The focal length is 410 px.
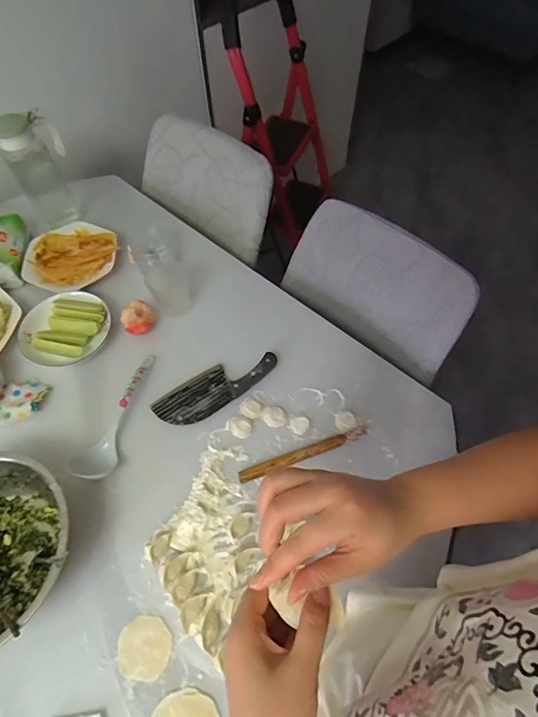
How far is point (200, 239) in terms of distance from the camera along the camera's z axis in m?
1.036

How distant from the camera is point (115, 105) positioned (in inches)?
58.72

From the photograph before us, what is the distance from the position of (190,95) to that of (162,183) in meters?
0.503

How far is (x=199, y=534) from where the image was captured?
668mm

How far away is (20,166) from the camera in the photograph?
0.928 metres

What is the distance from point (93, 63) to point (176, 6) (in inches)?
14.42

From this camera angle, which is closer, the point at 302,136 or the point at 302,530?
the point at 302,530

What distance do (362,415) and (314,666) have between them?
529 mm

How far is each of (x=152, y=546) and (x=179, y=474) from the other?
0.124 m

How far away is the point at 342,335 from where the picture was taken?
86.1cm

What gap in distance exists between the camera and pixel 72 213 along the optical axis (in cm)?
104.5

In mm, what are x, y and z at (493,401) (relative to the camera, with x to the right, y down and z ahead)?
(897, 171, 1653)

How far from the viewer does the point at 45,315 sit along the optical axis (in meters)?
0.867

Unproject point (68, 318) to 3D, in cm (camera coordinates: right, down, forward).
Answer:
(-41.7, -8.3, 86.3)

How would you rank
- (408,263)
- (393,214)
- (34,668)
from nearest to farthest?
(34,668), (408,263), (393,214)

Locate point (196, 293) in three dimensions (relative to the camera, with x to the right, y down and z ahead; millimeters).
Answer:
(-163, -147, 929)

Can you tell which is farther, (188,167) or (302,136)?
(302,136)

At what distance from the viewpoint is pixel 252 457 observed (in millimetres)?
737

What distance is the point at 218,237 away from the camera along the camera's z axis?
108.6cm

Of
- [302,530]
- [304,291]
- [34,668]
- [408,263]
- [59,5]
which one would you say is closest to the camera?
[302,530]

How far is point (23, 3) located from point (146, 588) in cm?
171.6

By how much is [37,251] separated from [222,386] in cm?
56.9

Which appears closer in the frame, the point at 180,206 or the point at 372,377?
the point at 372,377
